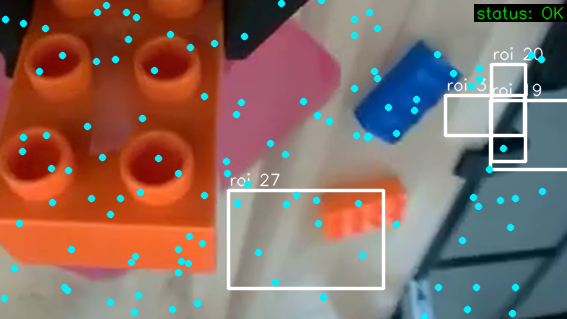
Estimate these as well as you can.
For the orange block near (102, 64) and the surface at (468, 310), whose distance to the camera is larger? surface at (468, 310)
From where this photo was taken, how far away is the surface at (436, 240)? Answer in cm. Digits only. 53.7
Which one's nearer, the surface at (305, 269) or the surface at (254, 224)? surface at (254, 224)
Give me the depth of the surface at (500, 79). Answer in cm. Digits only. 41.9
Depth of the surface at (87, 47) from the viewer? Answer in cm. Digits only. 8.1
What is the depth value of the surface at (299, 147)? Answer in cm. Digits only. 39.5
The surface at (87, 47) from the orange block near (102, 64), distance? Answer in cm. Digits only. 0.4
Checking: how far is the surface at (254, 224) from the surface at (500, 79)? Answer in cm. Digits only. 20.7
